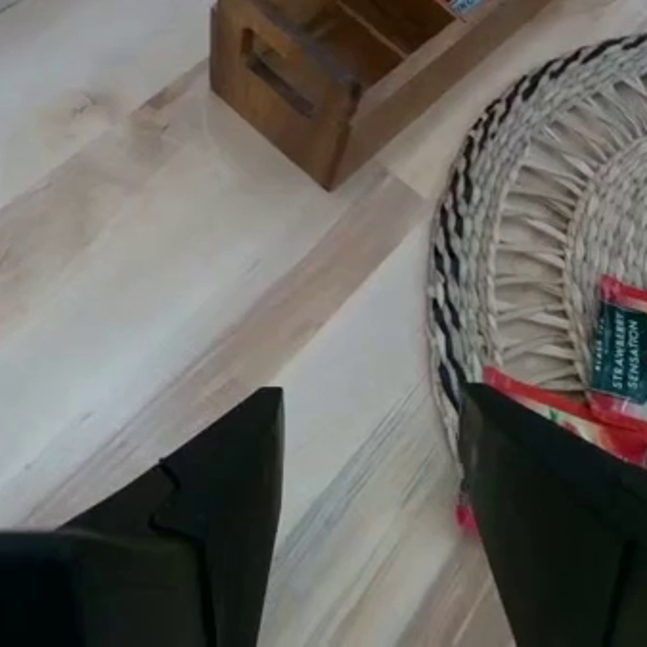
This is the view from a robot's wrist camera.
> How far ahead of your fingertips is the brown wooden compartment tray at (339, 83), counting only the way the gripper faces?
149 mm.
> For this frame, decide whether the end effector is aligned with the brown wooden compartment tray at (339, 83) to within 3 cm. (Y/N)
N.
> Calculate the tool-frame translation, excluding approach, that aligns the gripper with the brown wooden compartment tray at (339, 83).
Left 3 mm; up 56 mm.
